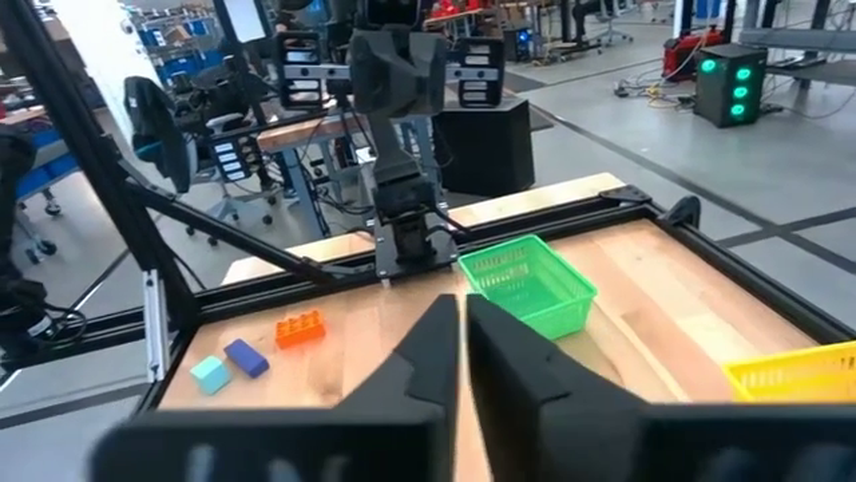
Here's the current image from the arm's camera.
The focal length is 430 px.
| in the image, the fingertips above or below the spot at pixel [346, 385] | above |
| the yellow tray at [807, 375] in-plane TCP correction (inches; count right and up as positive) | 11.7, -6.7 |
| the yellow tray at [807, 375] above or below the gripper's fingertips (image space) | below |
